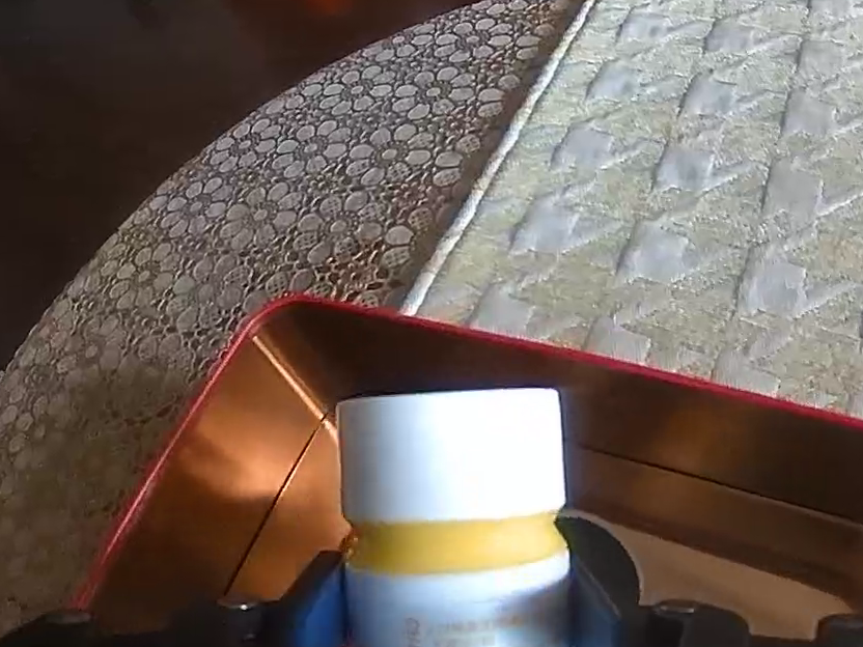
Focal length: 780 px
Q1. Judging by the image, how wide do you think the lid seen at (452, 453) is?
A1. 1.9 centimetres

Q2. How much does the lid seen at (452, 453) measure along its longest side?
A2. 3.5 centimetres

